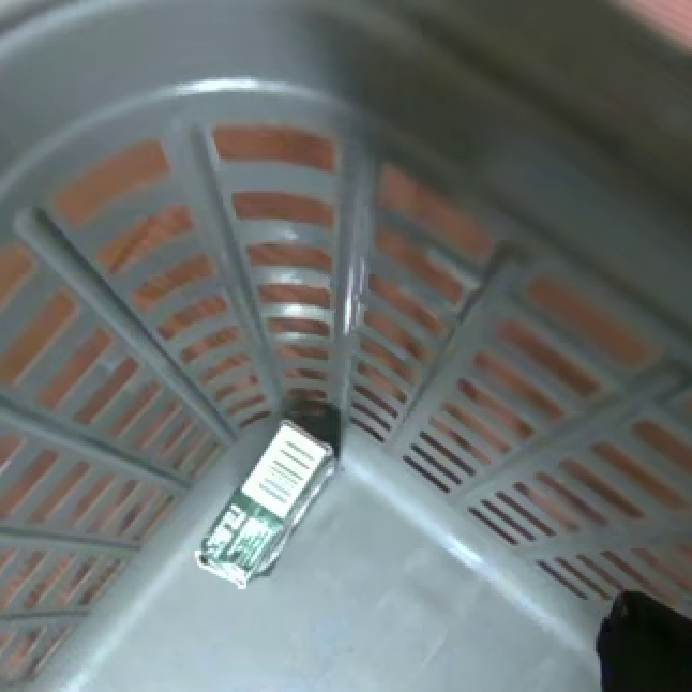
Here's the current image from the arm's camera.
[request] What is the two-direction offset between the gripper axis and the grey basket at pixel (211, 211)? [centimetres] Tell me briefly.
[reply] Go 1.8 centimetres left and 3.8 centimetres up.
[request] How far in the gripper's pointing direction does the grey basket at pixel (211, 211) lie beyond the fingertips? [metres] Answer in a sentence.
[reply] In the gripper's forward direction, the gap from the tips to the grey basket at pixel (211, 211) measures 0.090 metres.
